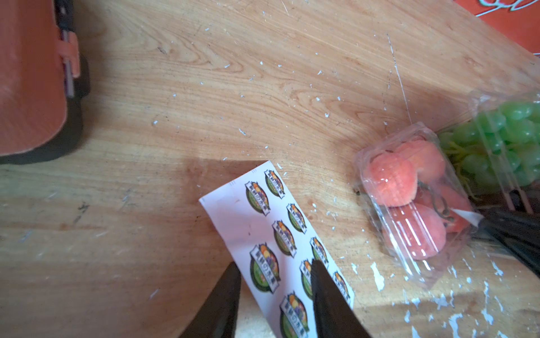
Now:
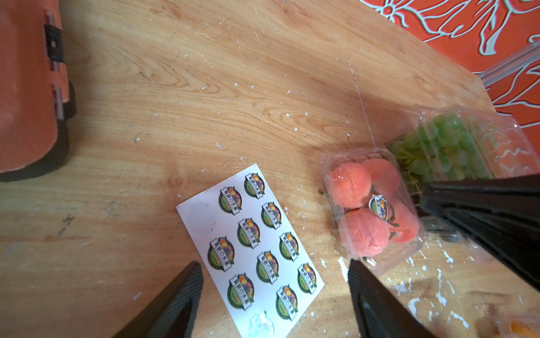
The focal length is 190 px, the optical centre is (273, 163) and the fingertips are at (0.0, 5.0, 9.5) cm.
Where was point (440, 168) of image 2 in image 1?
[505, 166]
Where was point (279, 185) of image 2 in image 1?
[307, 178]
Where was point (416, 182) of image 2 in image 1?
[467, 181]
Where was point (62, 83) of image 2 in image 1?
[72, 55]
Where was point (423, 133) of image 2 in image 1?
[486, 123]
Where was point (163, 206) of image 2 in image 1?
[182, 197]
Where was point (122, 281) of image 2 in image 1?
[138, 276]
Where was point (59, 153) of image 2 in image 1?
[70, 135]
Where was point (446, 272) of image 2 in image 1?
[494, 286]
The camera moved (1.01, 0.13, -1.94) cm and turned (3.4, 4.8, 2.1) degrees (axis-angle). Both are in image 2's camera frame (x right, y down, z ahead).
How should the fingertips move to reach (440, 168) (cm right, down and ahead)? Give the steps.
In image 1: (505, 166)
Lens distortion: small
Without the rotation = (505, 166) rotated by (-3.4, -4.8, -2.1) degrees = (469, 169)
Shift in x = 469 - 440 = 29 px
Pixels from centre = 469 - 273 = 196 px
Depth = (focal length · move right - pixels from centre · move ahead) / shift = (190 · 1.01 - 196 · (-1.94)) / 29 = (191.9 - (-380.24)) / 29 = 572.14 / 29 = 19.7 cm
Right of the camera = (x - centre x) · depth / focal length = (440 - 273) · 19.7 / 190 = 17.3 cm
Down from the camera = (y - centre y) · depth / focal length = (168 - 163) · 19.7 / 190 = 0.5 cm
Offset = (right, down, depth) - fingertips = (17.3, 0.5, 19.7) - (0.0, 5.0, 9.5) = (17.3, -4.5, 10.2) cm
Between the fingers? no
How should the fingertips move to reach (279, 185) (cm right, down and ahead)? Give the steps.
In image 1: (307, 178)
Lens distortion: small
Without the rotation = (307, 178) rotated by (-3.4, -4.8, -2.1) degrees = (292, 188)
Shift in x = 292 - 279 = 13 px
Pixels from centre = 292 - 273 = 19 px
Depth = (focal length · move right - pixels from centre · move ahead) / shift = (190 · 1.01 - 19 · (-1.94)) / 13 = (191.9 - (-36.86)) / 13 = 228.76 / 13 = 17.6 cm
Right of the camera = (x - centre x) · depth / focal length = (279 - 273) · 17.6 / 190 = 0.6 cm
Down from the camera = (y - centre y) · depth / focal length = (185 - 163) · 17.6 / 190 = 2.0 cm
Offset = (right, down, depth) - fingertips = (0.6, 2.0, 17.6) - (0.0, 5.0, 9.5) = (0.6, -3.0, 8.1) cm
Between the fingers? no
